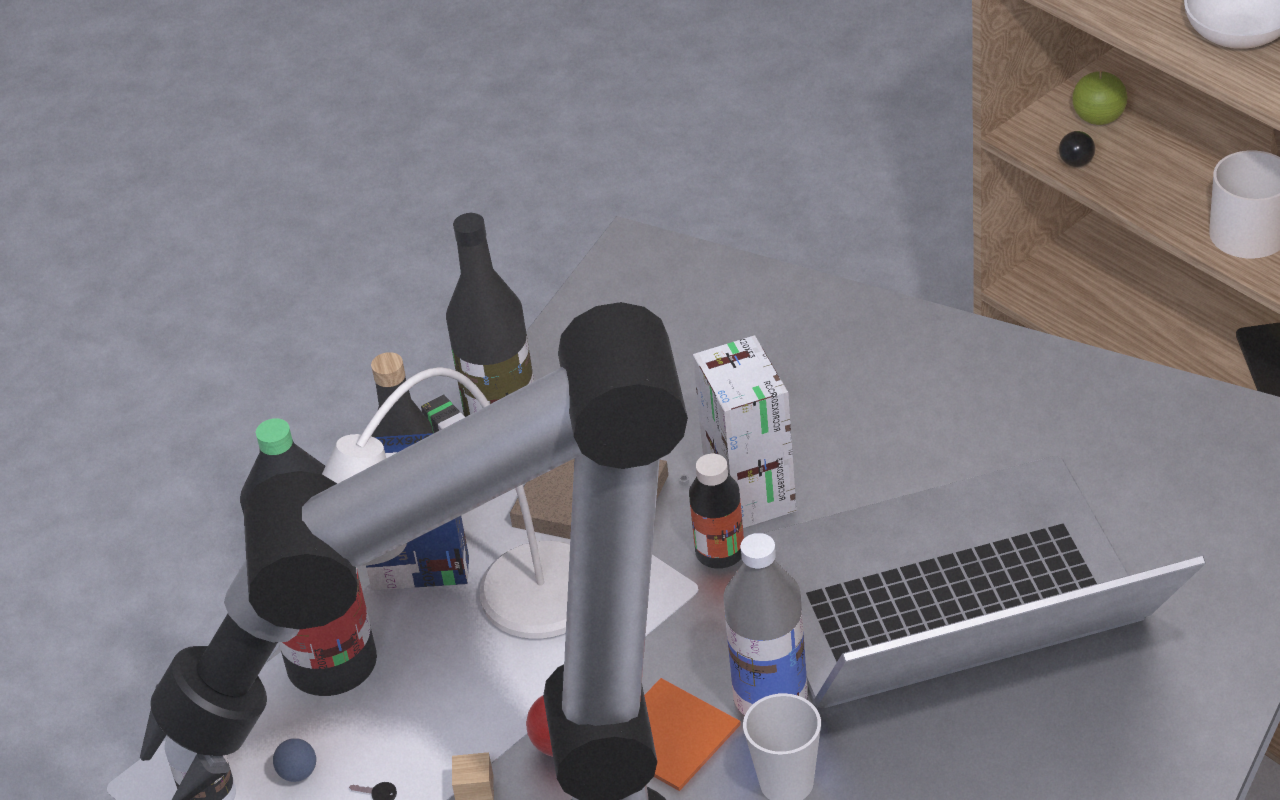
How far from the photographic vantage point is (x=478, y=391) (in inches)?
94.54

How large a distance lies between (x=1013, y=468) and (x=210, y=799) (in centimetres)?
84.8

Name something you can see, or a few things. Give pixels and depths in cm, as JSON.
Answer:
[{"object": "bottle", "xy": [764, 627], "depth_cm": 238.8}, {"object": "laptop", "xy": [957, 578], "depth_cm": 258.8}]

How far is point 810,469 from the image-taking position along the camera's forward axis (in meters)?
2.73

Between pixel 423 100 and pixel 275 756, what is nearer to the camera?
pixel 275 756

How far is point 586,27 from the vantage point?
15.598 feet

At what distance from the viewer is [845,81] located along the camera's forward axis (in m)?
4.58

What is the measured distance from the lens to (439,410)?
271.4 cm

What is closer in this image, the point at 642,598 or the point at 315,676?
the point at 642,598

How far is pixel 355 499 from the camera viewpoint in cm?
207.9

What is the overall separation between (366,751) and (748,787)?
0.36 m

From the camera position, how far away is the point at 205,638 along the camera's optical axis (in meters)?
3.79

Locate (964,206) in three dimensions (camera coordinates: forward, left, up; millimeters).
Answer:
(4314, -518, 309)

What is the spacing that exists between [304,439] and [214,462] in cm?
13.8

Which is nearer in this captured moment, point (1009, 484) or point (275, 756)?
point (275, 756)

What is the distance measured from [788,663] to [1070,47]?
1.15m

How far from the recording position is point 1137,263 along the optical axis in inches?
134.86

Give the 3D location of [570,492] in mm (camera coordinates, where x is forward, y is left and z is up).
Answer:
(2702, 69, -92)
